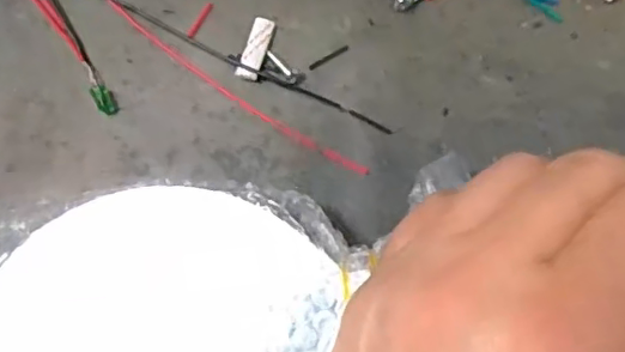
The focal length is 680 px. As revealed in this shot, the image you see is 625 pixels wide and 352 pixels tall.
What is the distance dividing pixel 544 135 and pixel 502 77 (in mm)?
24

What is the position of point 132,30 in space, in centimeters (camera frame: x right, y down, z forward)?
(-6.1, -5.0, 22.8)

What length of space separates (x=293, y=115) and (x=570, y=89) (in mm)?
92

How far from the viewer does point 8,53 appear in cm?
22.6

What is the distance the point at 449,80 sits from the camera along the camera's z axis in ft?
0.738

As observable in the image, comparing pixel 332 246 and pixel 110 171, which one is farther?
pixel 110 171

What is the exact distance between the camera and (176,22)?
0.749 feet

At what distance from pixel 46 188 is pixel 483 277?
14.4 cm

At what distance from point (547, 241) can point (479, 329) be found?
0.94 inches

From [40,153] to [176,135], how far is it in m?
0.045

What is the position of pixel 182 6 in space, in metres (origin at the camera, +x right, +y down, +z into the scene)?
(-0.045, -0.058, 0.230)

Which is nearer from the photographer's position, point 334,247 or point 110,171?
point 334,247

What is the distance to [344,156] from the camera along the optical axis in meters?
0.217

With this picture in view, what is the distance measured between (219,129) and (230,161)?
0.011 m

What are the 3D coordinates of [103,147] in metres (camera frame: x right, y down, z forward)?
(-0.068, -0.009, 0.219)

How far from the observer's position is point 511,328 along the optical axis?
0.401 feet

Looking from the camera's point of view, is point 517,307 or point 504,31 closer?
point 517,307

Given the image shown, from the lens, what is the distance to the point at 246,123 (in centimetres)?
22.1

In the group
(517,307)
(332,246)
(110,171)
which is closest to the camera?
(517,307)

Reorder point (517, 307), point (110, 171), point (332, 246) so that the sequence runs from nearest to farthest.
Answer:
1. point (517, 307)
2. point (332, 246)
3. point (110, 171)

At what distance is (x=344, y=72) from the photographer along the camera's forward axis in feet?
0.734

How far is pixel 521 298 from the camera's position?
0.126 m

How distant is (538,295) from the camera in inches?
4.91
